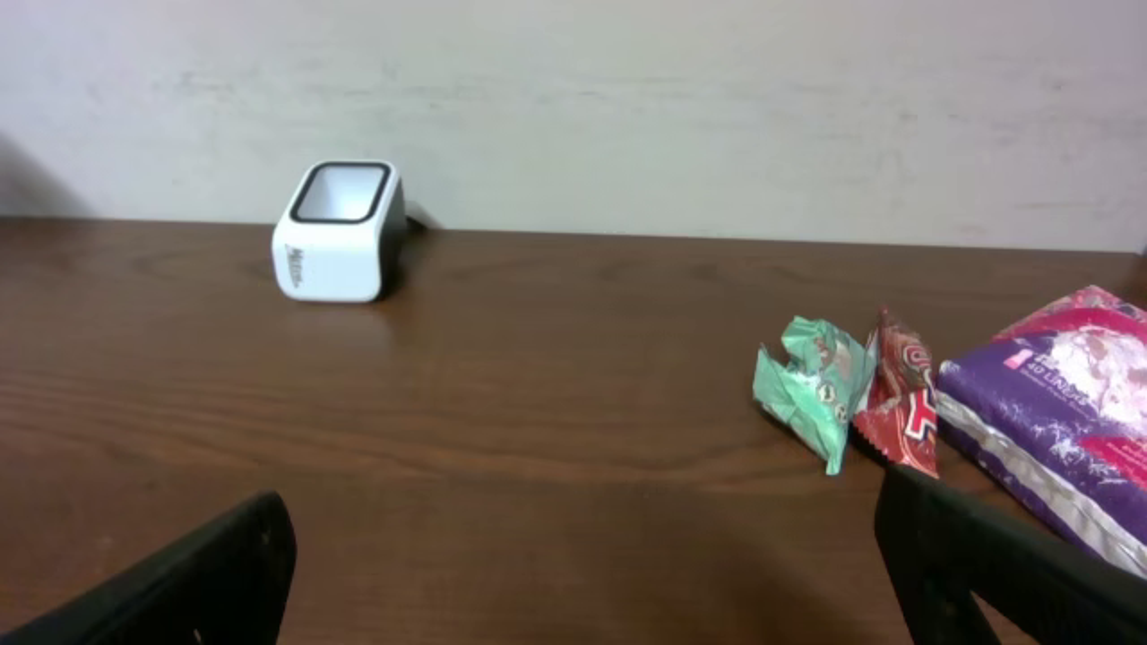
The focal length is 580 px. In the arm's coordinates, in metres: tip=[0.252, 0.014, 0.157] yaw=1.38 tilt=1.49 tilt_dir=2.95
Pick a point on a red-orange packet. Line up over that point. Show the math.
Red-orange packet: pixel (893, 420)
Spot straight below the gripper: below the picture
Offset right in the picture ≈ 0.177 m
Offset up in the picture ≈ 0.182 m
Picture right, in the arm's axes = (cos(yaw), sin(yaw)) = (cos(1.38), sin(1.38)) = (0.190, 0.982)
Picture up, in the arm's axes = (-sin(yaw), cos(yaw)) = (-0.982, 0.190)
Move = offset right × picture right + offset up × picture up = 0.177 × (0.190, 0.982) + 0.182 × (-0.982, 0.190) = (-0.145, 0.208) m
New position = tip + move = (0.252, 0.014) + (-0.145, 0.208) = (0.107, 0.222) m
Distance to move = √((-0.145)² + 0.208²) = 0.254 m
Lined up to begin with (within 0.02 m)? 0.254 ≥ 0.02, so no
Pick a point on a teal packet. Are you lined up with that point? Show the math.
Teal packet: pixel (810, 391)
Spot straight below the gripper: below the picture
Offset right in the picture ≈ 0.137 m
Offset up in the picture ≈ 0.200 m
Picture right, in the arm's axes = (cos(yaw), sin(yaw)) = (cos(1.38), sin(1.38)) = (0.190, 0.982)
Picture up, in the arm's axes = (-sin(yaw), cos(yaw)) = (-0.982, 0.190)
Move = offset right × picture right + offset up × picture up = 0.137 × (0.190, 0.982) + 0.200 × (-0.982, 0.190) = (-0.170, 0.173) m
New position = tip + move = (0.252, 0.014) + (-0.170, 0.173) = (0.082, 0.187) m
Distance to move = √((-0.170)² + 0.173²) = 0.243 m
Lined up (within 0.02 m)? 0.243 ≥ 0.02, so no
